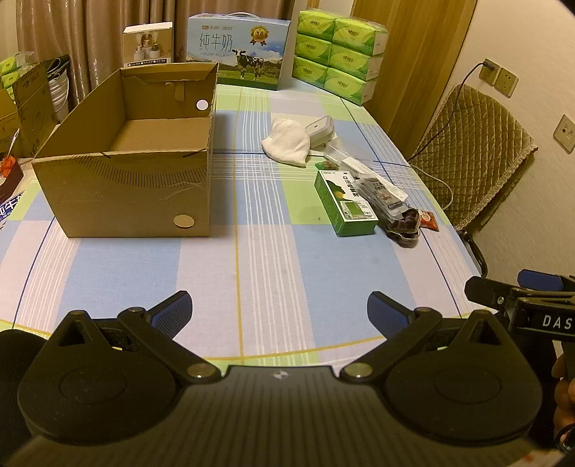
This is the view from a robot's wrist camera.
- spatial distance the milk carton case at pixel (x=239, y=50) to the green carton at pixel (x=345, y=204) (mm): 538
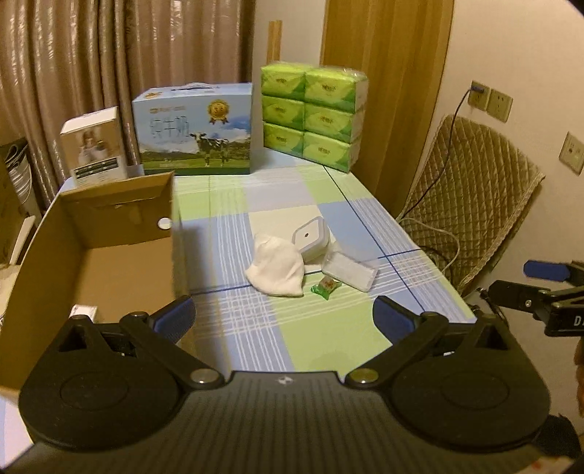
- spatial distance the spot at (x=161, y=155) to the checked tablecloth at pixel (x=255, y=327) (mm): 462
